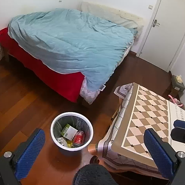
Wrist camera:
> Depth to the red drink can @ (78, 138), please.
~72.2 cm.
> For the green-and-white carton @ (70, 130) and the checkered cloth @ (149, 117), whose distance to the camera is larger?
The green-and-white carton.
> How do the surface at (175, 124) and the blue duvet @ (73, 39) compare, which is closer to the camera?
The surface at (175, 124).
